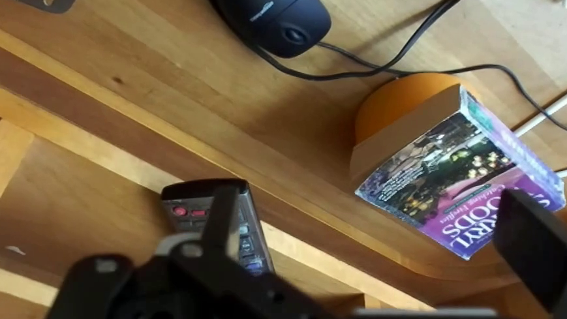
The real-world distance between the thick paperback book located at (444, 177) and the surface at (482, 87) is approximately 96 mm.
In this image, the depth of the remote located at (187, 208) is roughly 271 mm.
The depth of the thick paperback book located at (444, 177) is 395 mm.
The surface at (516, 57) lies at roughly 404 mm from the camera.
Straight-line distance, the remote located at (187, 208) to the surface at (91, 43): 208 mm.
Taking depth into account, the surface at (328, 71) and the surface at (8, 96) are 252 mm apart.
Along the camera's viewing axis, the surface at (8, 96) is 250 mm out.
